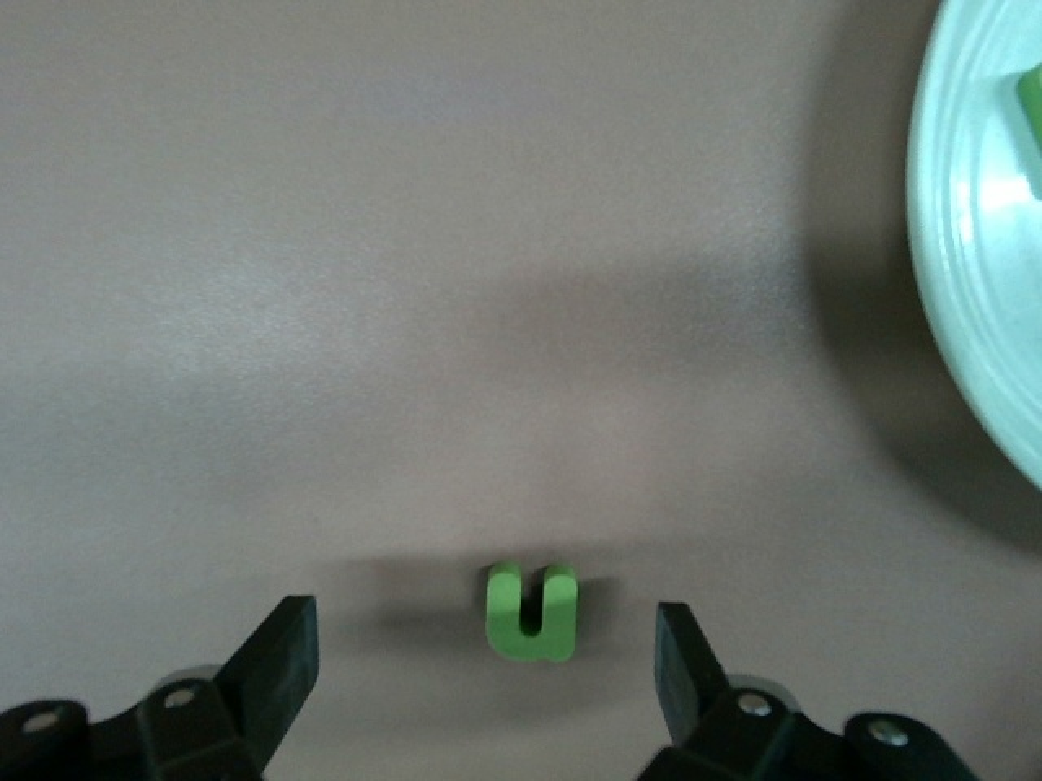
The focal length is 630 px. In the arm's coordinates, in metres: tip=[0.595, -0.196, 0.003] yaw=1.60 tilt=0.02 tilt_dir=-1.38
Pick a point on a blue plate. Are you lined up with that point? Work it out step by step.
Blue plate: at (974, 158)
Going straight down, the gripper lands at: (486, 636)
Offset right in the picture ≈ 0.118 m
Offset up in the picture ≈ 0.117 m
Picture right, in the arm's axes = (cos(yaw), sin(yaw)) = (cos(1.60), sin(1.60)) = (-0.029, 1.000)
Picture up, in the arm's axes = (-sin(yaw), cos(yaw)) = (-1.000, -0.029)
Move = offset right × picture right + offset up × picture up = 0.118 × (-0.029, 1.000) + 0.117 × (-1.000, -0.029) = (-0.120, 0.115) m
New position = tip + move = (0.595, -0.196) + (-0.120, 0.115) = (0.475, -0.081) m
Distance to move = √((-0.120)² + 0.115²) = 0.166 m
Lined up (within 0.02 m)? 0.166 ≥ 0.02, so no
